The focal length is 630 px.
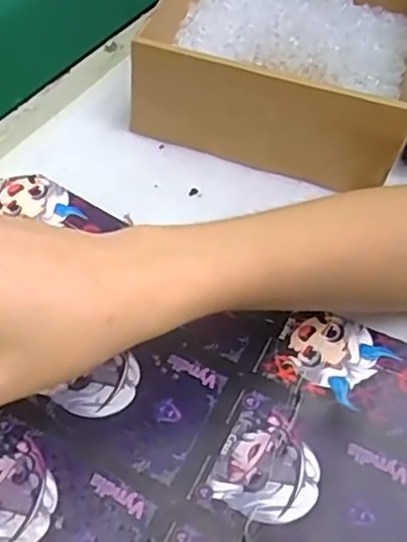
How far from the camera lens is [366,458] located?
287 mm

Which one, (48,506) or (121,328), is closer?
(121,328)

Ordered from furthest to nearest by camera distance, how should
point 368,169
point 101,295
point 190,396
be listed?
point 368,169 > point 190,396 > point 101,295

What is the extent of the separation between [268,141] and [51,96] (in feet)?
0.545

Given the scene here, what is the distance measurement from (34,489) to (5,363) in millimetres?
96

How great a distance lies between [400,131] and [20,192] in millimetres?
218

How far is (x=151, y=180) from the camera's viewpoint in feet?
1.275

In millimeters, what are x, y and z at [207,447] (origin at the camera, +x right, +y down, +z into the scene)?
(1, 78, 290)

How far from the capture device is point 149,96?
380 mm

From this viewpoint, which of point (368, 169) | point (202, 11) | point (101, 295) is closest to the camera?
point (101, 295)

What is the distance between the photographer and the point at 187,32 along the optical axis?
450mm

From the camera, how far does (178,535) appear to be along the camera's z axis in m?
0.268

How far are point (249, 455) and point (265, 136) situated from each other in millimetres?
187

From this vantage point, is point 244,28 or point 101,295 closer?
point 101,295

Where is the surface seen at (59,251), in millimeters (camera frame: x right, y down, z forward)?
(-49, -7, 213)

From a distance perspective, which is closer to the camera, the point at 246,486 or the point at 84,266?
the point at 84,266

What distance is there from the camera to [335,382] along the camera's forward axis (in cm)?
30.6

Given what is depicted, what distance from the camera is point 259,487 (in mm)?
280

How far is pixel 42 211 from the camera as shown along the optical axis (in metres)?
0.355

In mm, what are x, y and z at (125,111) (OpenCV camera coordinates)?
(-51, -105, 407)

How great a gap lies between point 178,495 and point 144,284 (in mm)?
107

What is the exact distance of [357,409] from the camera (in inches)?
11.77

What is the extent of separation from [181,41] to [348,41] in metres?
0.126
